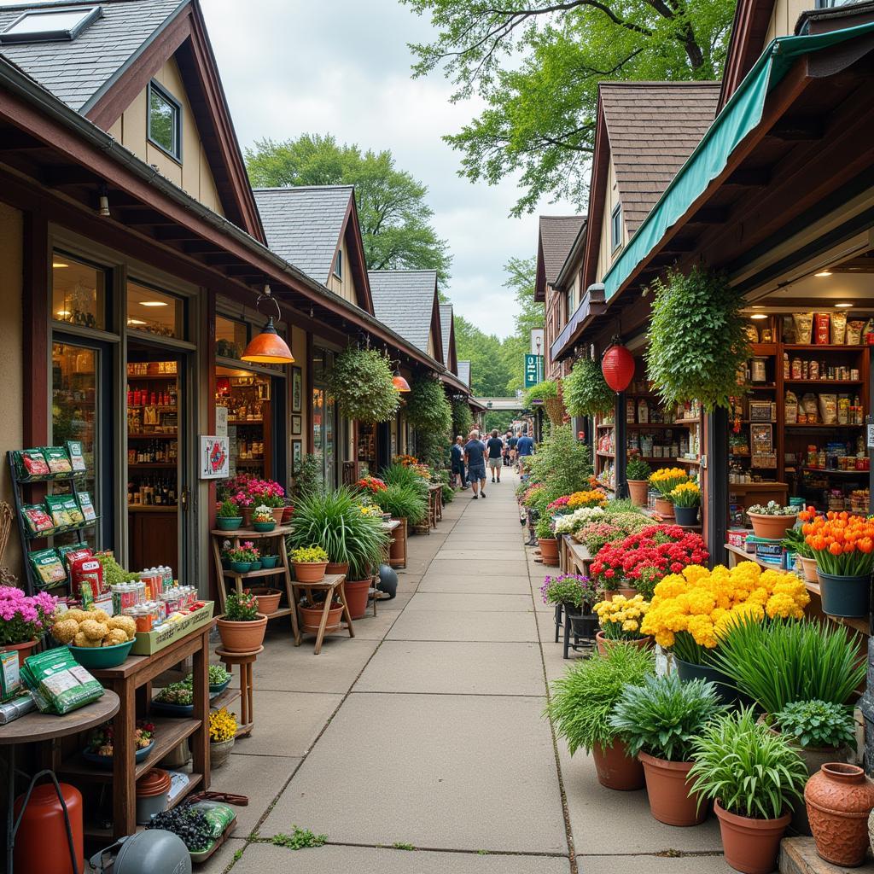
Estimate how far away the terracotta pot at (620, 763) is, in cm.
393.6
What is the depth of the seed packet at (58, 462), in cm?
430.9
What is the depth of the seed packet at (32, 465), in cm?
406.6
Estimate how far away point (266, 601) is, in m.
6.855
